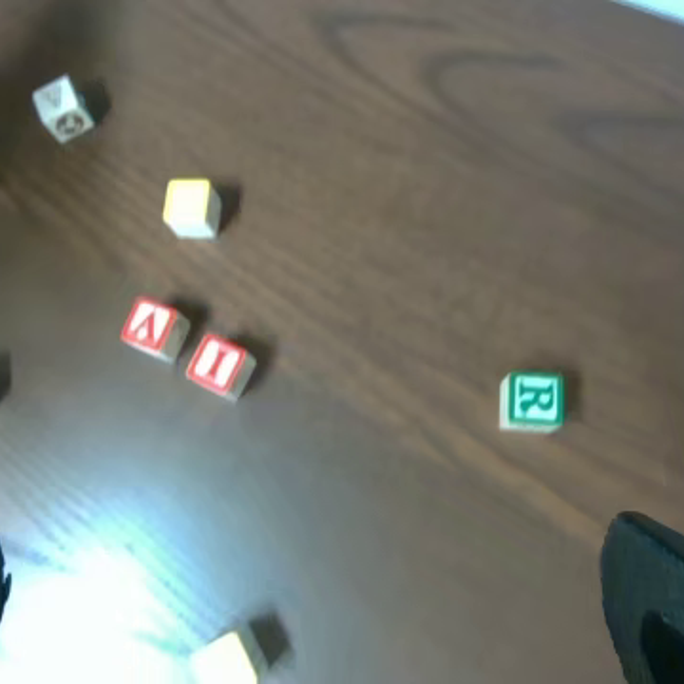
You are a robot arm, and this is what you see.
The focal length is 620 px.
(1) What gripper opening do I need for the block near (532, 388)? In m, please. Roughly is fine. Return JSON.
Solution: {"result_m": 0.03}
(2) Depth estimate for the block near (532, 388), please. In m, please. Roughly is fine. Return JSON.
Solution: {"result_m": 0.35}
